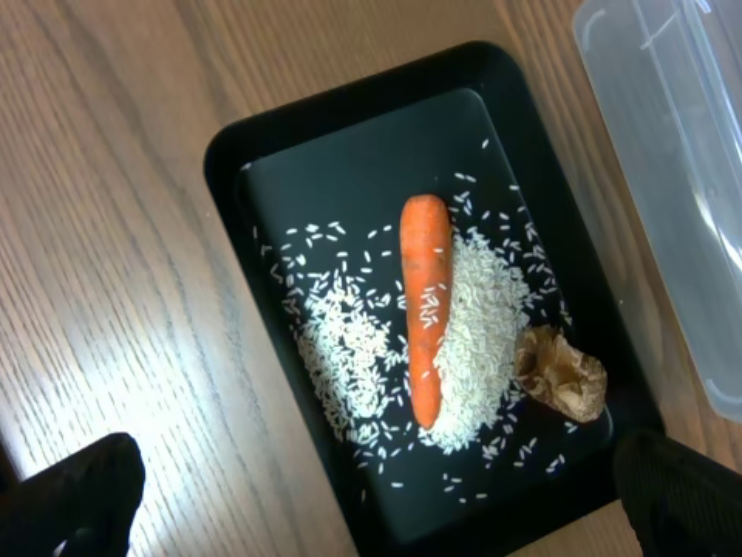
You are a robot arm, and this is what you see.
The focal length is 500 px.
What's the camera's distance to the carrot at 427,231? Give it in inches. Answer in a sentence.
Relative to the camera, the carrot at 427,231 sits at a depth of 11.4 inches.

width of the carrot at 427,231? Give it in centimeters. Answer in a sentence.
The carrot at 427,231 is approximately 2.4 centimeters in width.

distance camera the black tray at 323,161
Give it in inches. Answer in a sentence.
The distance from the camera to the black tray at 323,161 is 12.1 inches.

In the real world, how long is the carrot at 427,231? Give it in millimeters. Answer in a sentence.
End to end, the carrot at 427,231 spans about 138 millimeters.

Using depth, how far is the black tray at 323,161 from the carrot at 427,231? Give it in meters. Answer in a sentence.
The distance of the black tray at 323,161 from the carrot at 427,231 is about 0.078 meters.

